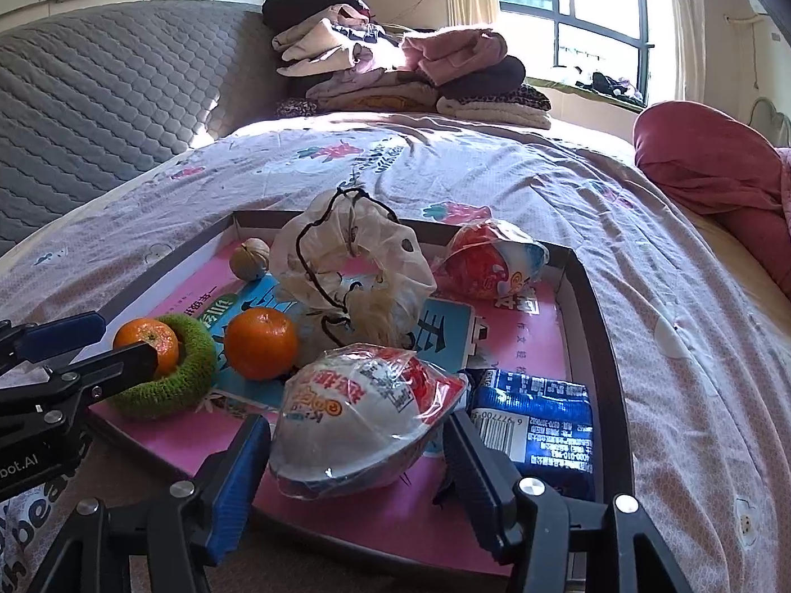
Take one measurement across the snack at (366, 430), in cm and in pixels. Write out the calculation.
Actual size ≈ 4.8 cm
Edges: (291, 379), (413, 462)
Size in pixels = √((413 - 291)² + (462 - 379)²) = 148 px
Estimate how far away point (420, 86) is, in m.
0.945
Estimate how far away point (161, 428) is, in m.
0.151
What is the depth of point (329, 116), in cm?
78.8
